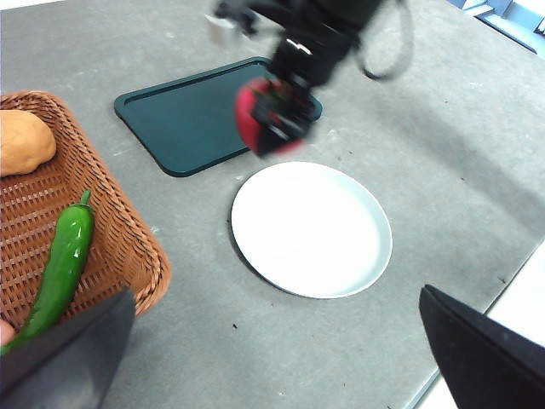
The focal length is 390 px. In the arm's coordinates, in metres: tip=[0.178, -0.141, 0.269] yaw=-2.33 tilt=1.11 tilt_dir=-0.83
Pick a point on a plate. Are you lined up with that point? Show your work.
Plate: at (311, 231)
Where the gripper would land if it went straight down: below the picture
Gap right in the picture ≈ 0.069 m
Gap up in the picture ≈ 0.222 m
Picture right, in the arm's axes = (cos(yaw), sin(yaw)) = (cos(-2.33), sin(-2.33)) = (-0.688, -0.725)
Picture up, in the arm's axes = (-sin(yaw), cos(yaw)) = (0.725, -0.688)
Move = gap right × picture right + gap up × picture up = 0.069 × (-0.688, -0.725) + 0.222 × (0.725, -0.688) = (0.113, -0.203) m
New position = tip + move = (0.178, -0.141) + (0.113, -0.203) = (0.291, -0.344) m
Length of the move = √(0.113² + (-0.203)²) = 0.232 m
Lined up (within 0.02 m)? 0.232 ≥ 0.02, so no
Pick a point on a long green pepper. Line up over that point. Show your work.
Long green pepper: at (62, 265)
Where the gripper would land if it went straight down: below the picture
Gap right in the picture ≈ -0.164 m
Gap up in the picture ≈ 0.130 m
Picture right, in the arm's axes = (cos(yaw), sin(yaw)) = (cos(-2.33), sin(-2.33)) = (-0.688, -0.725)
Picture up, in the arm's axes = (-sin(yaw), cos(yaw)) = (0.725, -0.688)
Move = gap right × picture right + gap up × picture up = -0.164 × (-0.688, -0.725) + 0.130 × (0.725, -0.688) = (0.207, 0.029) m
New position = tip + move = (0.178, -0.141) + (0.207, 0.029) = (0.385, -0.112) m
Length of the move = √(0.207² + 0.029²) = 0.209 m
Lined up before moving (within 0.02 m)? 0.209 ≥ 0.02, so no
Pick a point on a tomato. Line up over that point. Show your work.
Tomato: at (246, 116)
Where the gripper would land if it went straight down: below the picture
Gap right in the picture ≈ -0.018 m
Gap up in the picture ≈ 0.289 m
Picture right, in the arm's axes = (cos(yaw), sin(yaw)) = (cos(-2.33), sin(-2.33)) = (-0.688, -0.725)
Picture up, in the arm's axes = (-sin(yaw), cos(yaw)) = (0.725, -0.688)
Move = gap right × picture right + gap up × picture up = -0.018 × (-0.688, -0.725) + 0.289 × (0.725, -0.688) = (0.222, -0.186) m
New position = tip + move = (0.178, -0.141) + (0.222, -0.186) = (0.400, -0.327) m
Length of the move = √(0.222² + (-0.186)²) = 0.290 m
Lined up before moving (within 0.02 m)? 0.290 ≥ 0.02, so no
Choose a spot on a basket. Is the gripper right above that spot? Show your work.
Basket: at (111, 231)
Where the gripper would land if it went straight down: below the picture
Gap right in the picture ≈ -0.134 m
Gap up in the picture ≈ 0.168 m
Picture right, in the arm's axes = (cos(yaw), sin(yaw)) = (cos(-2.33), sin(-2.33)) = (-0.688, -0.725)
Picture up, in the arm's axes = (-sin(yaw), cos(yaw)) = (0.725, -0.688)
Move = gap right × picture right + gap up × picture up = -0.134 × (-0.688, -0.725) + 0.168 × (0.725, -0.688) = (0.214, -0.018) m
New position = tip + move = (0.178, -0.141) + (0.214, -0.018) = (0.392, -0.159) m
Length of the move = √(0.214² + (-0.018)²) = 0.215 m
Lined up (within 0.02 m)? 0.215 ≥ 0.02, so no
